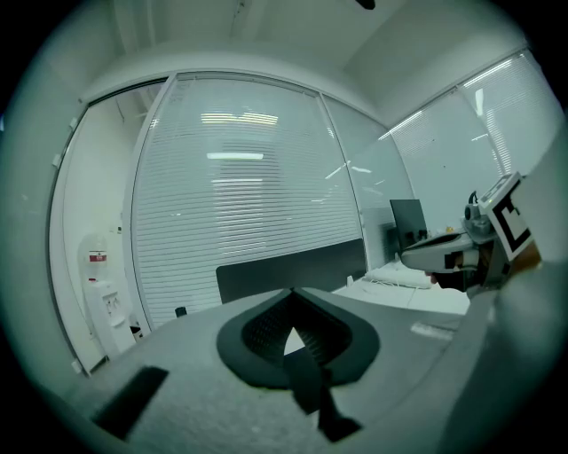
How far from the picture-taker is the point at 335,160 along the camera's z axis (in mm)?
827

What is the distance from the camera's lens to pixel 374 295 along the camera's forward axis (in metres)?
0.496

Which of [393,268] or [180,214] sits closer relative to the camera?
[180,214]

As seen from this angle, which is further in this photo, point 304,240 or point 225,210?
point 304,240

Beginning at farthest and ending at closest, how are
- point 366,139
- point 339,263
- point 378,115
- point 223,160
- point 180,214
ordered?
point 378,115 > point 366,139 > point 339,263 > point 223,160 > point 180,214

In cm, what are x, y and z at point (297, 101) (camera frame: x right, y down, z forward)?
(7.3, -93.3, 80.9)

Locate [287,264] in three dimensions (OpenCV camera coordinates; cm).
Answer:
(-0.4, 17.6, 56.3)

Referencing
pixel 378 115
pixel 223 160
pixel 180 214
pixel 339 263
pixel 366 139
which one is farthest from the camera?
pixel 378 115

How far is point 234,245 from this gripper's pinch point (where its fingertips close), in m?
0.478

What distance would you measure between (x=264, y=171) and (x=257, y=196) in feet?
0.449

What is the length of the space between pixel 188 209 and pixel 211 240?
0.163m

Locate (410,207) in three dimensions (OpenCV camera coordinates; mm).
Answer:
(992, -137, 862)

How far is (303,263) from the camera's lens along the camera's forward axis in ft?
1.932

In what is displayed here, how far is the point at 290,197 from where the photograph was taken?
0.656 metres

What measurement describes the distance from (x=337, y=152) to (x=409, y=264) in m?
0.923

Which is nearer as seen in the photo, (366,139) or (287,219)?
(287,219)

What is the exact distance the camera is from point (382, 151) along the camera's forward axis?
1141mm

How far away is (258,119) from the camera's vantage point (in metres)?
0.661

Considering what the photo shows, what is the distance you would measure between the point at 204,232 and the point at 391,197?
4.742ft

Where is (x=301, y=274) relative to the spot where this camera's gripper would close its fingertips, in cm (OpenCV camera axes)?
(5.1, 17.4, 46.9)

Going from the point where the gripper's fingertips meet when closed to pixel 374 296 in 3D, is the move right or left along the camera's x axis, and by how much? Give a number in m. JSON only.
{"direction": "right", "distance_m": 0.371}

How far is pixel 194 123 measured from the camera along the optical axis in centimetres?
52.2

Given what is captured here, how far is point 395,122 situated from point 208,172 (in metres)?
2.268

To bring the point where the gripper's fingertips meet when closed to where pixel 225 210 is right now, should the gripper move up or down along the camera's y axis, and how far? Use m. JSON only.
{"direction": "up", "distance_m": 0.110}

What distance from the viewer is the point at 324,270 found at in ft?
2.049

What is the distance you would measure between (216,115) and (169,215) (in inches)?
23.22

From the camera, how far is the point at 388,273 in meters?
0.599
